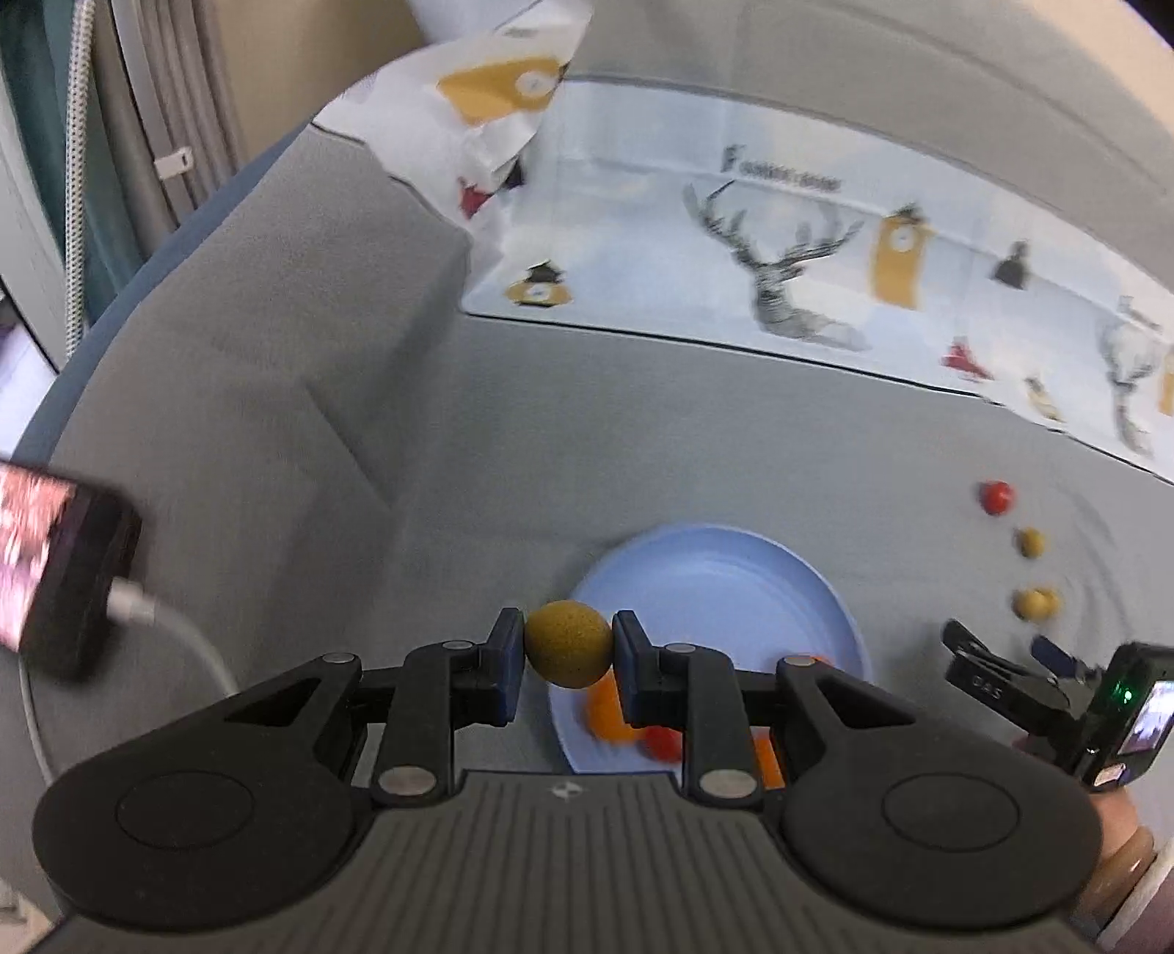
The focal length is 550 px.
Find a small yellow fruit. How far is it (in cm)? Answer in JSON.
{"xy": [569, 637], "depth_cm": 13.0}
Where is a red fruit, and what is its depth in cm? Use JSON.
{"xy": [996, 494], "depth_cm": 37.8}
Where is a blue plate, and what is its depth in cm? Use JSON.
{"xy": [731, 591], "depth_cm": 32.8}
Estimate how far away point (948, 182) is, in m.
0.409
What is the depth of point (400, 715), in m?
0.075
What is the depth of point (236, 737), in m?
0.061
